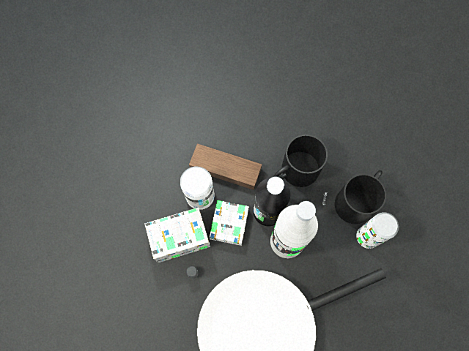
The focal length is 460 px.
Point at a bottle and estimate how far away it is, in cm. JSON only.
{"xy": [270, 200], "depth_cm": 88.6}
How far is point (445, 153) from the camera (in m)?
1.10
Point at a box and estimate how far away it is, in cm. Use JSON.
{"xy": [176, 235], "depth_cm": 97.7}
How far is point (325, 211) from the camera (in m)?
1.06
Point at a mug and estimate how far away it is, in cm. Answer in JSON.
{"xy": [303, 159], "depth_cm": 109.3}
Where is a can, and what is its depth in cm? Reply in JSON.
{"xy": [197, 187], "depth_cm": 95.0}
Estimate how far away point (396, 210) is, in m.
1.06
